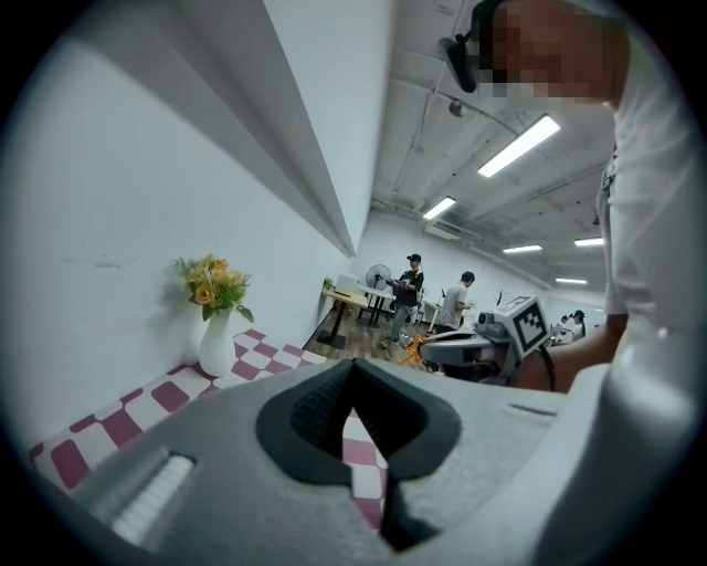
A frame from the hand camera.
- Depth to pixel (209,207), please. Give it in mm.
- 314 mm.
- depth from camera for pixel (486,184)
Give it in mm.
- 2337 mm.
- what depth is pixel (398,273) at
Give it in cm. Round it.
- 466 cm.
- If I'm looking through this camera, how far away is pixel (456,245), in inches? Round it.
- 177 in.
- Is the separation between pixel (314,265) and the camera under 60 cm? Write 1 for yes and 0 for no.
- 0
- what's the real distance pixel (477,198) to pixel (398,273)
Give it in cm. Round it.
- 274 cm.
